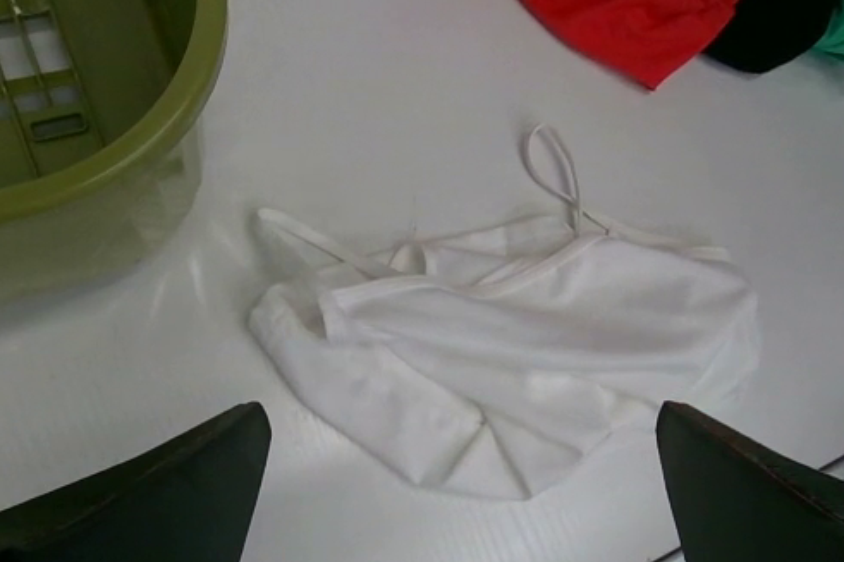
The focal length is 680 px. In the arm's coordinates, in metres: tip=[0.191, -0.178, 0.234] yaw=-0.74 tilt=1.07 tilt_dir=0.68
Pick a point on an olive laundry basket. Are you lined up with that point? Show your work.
Olive laundry basket: at (69, 30)
Going straight down, the gripper lands at: (354, 433)
Gap right in the image ~ -0.150 m
Gap up in the image ~ 0.199 m
Image right, in the arm's axes = (cos(yaw), sin(yaw)) = (cos(-0.74), sin(-0.74)) = (0.738, -0.674)
Image up, in the arm's axes = (-sin(yaw), cos(yaw)) = (0.674, 0.738)
Move = gap right * image right + gap up * image up = -0.150 * (0.738, -0.674) + 0.199 * (0.674, 0.738) = (0.023, 0.248) m
New position = tip + move = (0.191, -0.178) + (0.023, 0.248) = (0.214, 0.070) m
Length of the move = sqrt(0.023**2 + 0.248**2) = 0.249 m
Lined up (within 0.02 m)? 0.249 >= 0.02, so no
